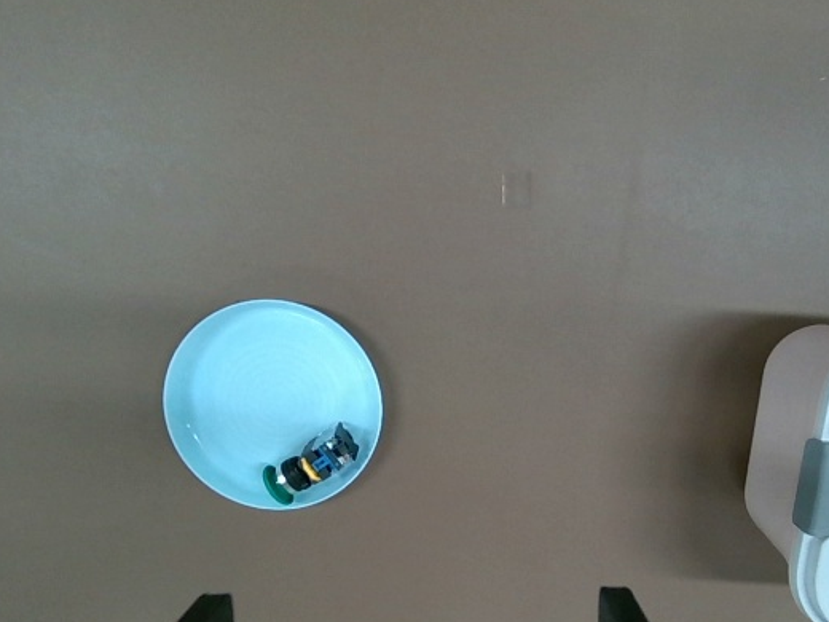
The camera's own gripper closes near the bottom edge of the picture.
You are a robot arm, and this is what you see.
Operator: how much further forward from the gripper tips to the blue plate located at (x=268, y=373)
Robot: 14.7 inches
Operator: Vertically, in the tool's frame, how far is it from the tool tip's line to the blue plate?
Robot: 1.0 inches up
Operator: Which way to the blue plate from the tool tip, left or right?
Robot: Left
